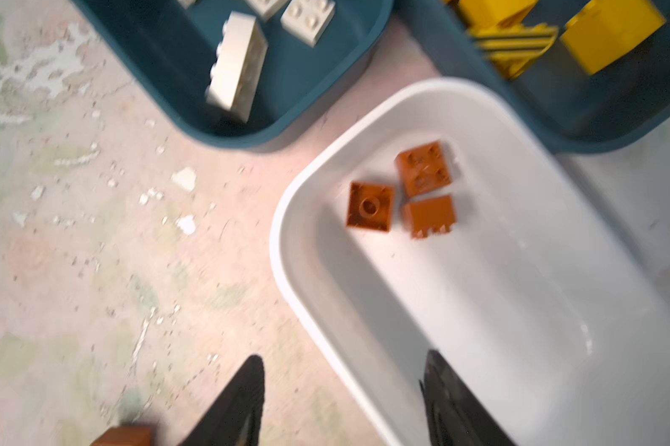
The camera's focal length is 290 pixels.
- If the right side of the image is trimmed away right up to the gripper, is the yellow plastic brick @ x=620, y=18 removed?
- yes
- In standard image coordinates, is the x value of the yellow plastic brick @ x=620, y=18 less than half the image width?
- no
- Treating the image as a 2D array with row 0 at the bottom, is the yellow plastic brick @ x=620, y=18 in a lower-numbered row than the brown lego @ x=370, y=197?
- no
